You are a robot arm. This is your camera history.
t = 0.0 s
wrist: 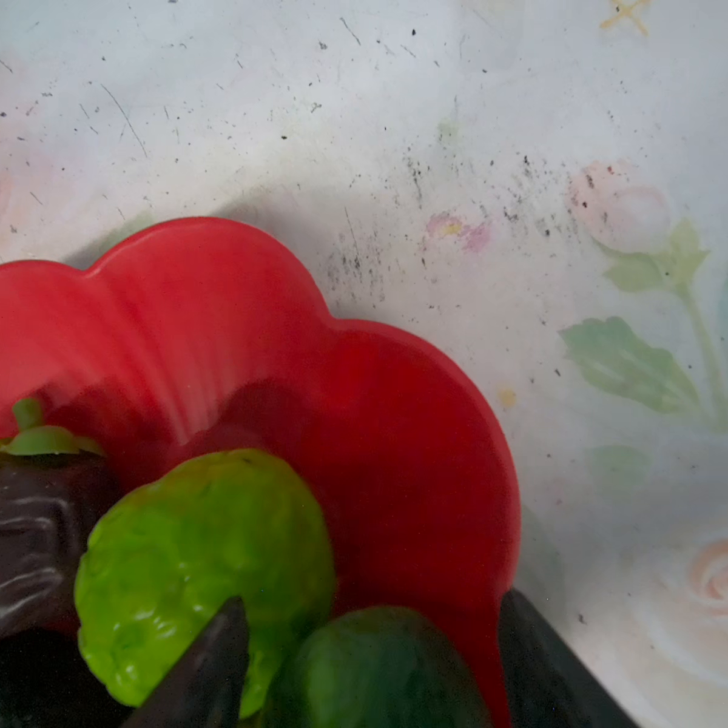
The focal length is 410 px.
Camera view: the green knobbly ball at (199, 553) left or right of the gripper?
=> Left.
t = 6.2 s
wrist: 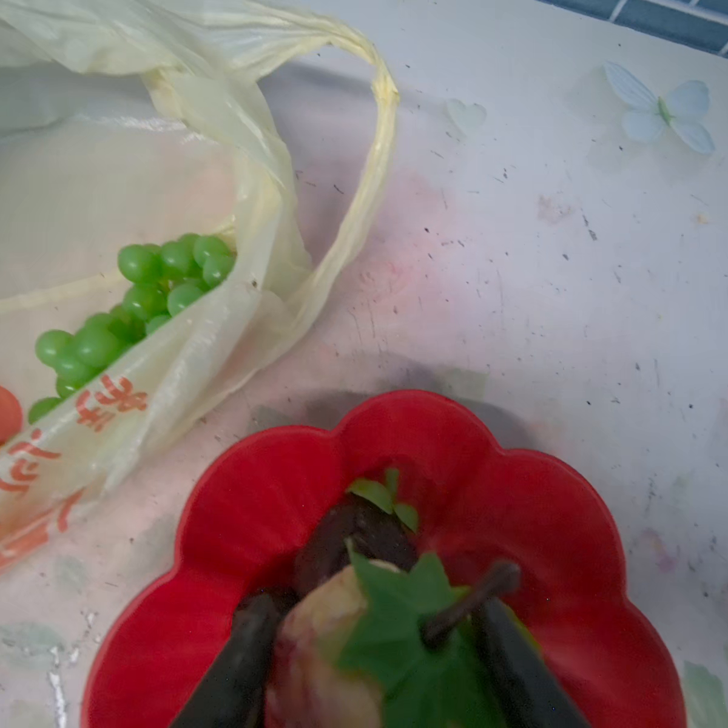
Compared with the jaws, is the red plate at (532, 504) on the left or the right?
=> Right.
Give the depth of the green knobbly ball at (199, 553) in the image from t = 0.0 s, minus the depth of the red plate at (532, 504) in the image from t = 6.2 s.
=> -114 mm.
